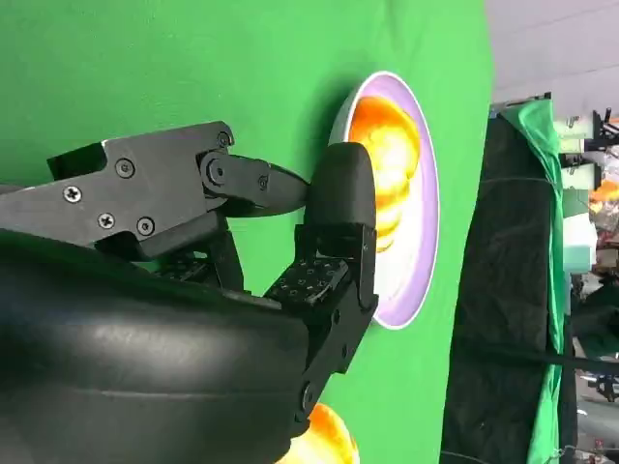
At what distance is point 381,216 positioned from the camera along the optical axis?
253mm

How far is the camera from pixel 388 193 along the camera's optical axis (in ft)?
0.842

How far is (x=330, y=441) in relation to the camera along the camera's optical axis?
7.40 inches

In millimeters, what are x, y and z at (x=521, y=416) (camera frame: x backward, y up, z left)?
(-840, -419, -477)

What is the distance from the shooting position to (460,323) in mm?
956

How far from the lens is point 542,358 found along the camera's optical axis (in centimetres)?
82.6

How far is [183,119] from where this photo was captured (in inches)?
7.08

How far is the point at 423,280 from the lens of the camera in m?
0.357

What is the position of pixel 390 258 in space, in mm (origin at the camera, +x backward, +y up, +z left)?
(-338, -26, -72)

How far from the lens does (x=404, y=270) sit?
14.00 inches

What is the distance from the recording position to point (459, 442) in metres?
0.874

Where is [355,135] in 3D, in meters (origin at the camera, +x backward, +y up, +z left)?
(-0.250, 0.063, -0.030)
